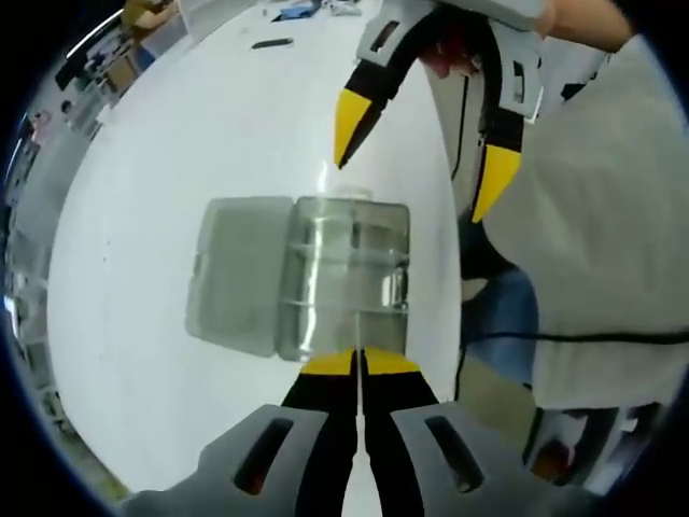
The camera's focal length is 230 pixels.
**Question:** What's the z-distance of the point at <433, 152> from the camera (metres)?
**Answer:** About 0.311 m from the camera.

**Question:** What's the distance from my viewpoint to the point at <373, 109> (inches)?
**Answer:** It's roughly 4.5 in from the lens.

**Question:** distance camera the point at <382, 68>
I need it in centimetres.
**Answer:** Roughly 9.7 cm.

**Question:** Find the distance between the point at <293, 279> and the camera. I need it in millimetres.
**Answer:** About 231 mm.

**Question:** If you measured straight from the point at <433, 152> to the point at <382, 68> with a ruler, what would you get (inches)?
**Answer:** 9.5 in

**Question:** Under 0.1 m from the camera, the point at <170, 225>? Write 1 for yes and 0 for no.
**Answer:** 0

